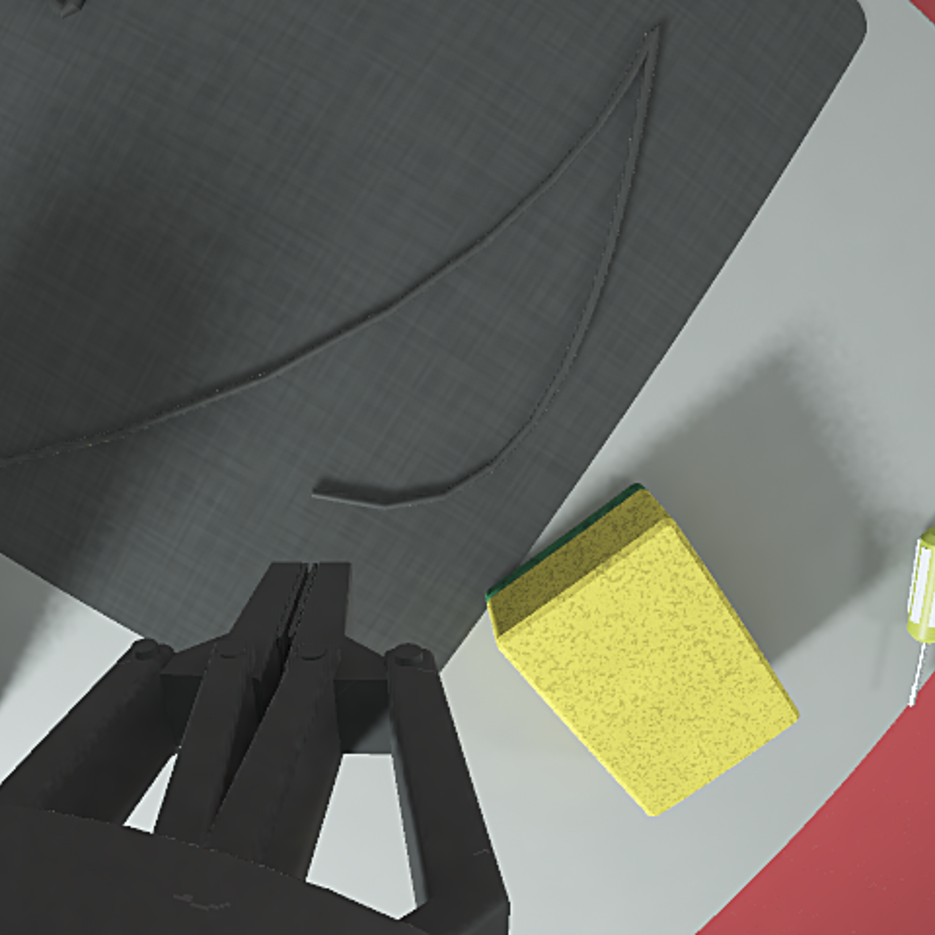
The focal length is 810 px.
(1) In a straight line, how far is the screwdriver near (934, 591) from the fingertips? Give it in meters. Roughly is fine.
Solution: 0.26 meters in a straight line.
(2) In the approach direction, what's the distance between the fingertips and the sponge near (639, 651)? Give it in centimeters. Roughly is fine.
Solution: 8 centimeters in the pointing direction.
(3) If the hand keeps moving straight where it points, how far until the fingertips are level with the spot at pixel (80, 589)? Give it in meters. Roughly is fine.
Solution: 0.10 meters in the pointing direction.
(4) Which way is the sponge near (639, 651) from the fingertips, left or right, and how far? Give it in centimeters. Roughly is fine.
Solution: That's 9 centimeters right.
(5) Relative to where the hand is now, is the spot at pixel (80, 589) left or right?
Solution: Left, no doubt.
